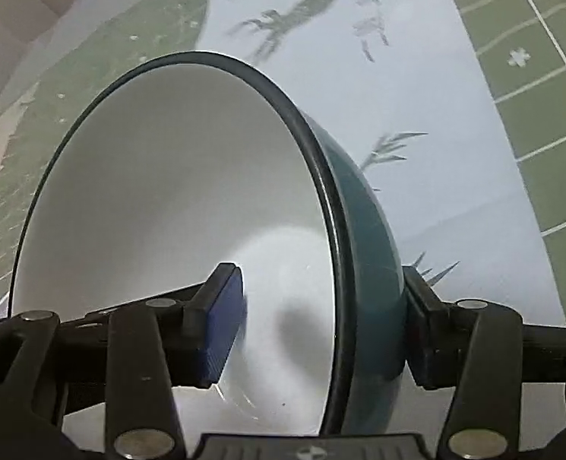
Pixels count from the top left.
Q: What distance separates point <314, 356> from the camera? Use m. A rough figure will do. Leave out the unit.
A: 0.16
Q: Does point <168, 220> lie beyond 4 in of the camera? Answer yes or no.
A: Yes
